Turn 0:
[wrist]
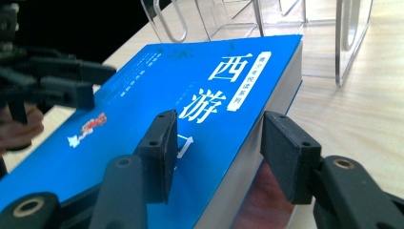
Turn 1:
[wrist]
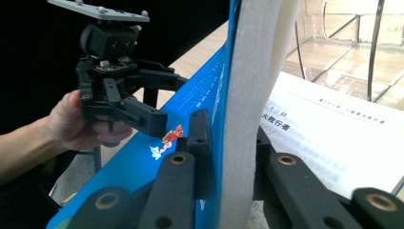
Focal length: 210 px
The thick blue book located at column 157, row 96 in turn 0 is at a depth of 16.1 cm.
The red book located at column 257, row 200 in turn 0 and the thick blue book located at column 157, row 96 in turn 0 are 11.4 cm apart.
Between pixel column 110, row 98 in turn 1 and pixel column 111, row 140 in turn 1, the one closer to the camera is pixel column 110, row 98 in turn 1.
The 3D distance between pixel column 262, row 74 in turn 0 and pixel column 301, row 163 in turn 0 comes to 6.5 cm.
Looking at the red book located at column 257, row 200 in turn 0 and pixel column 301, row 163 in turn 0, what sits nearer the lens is pixel column 301, row 163 in turn 0.
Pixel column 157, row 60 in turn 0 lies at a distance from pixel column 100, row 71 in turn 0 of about 6.6 cm.
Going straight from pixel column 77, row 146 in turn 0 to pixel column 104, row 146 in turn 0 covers 2.9 cm.
